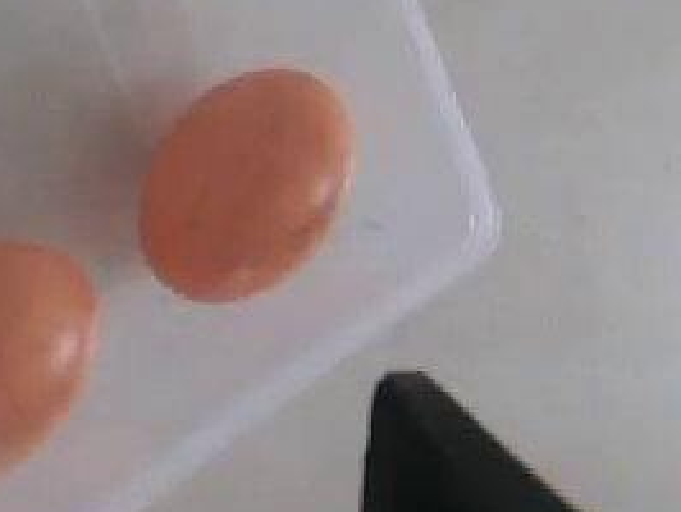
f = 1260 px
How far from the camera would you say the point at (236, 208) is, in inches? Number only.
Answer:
10.6
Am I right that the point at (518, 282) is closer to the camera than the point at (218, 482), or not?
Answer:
nope
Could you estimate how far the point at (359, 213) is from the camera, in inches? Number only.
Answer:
13.5
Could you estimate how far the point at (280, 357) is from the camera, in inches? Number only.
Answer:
13.1
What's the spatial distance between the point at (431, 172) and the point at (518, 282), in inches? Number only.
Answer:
1.7
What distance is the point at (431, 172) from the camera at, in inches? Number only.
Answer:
14.0
